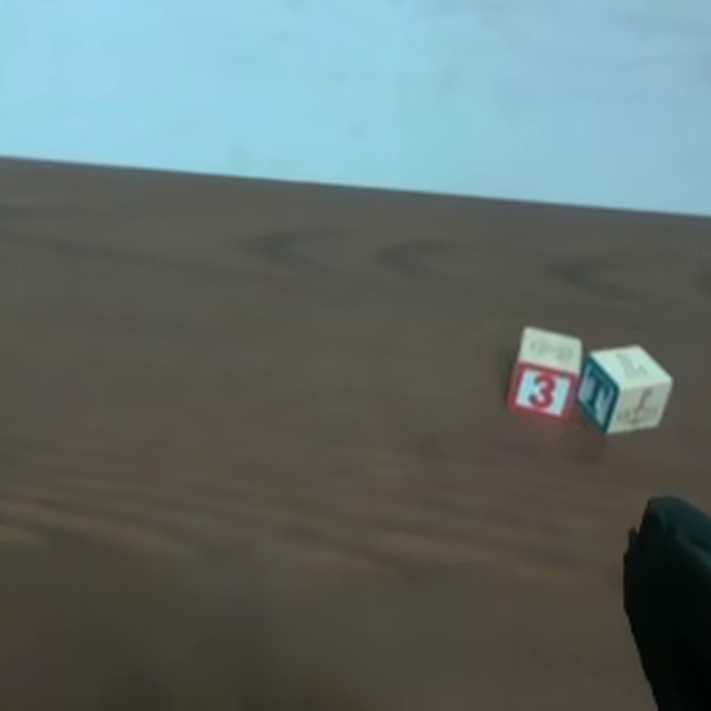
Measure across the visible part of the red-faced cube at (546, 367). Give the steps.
Actual size ≈ 4.0 cm
Endpoints: (538, 411), (553, 333)
Size in the image = sqrt((553 - 538)^2 + (411 - 333)^2) = 79 px
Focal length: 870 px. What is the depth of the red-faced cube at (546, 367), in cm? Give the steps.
Distance from the camera = focal length * actual size / size in the image = 870 * 4.0 / 79 = 44.1 cm
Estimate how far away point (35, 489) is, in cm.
36.2
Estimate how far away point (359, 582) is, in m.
0.333
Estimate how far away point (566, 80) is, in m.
0.597
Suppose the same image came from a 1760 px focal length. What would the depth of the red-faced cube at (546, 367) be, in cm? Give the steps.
Distance from the camera = focal length * actual size / size in the image = 1760 * 4.0 / 79 = 89.1 cm
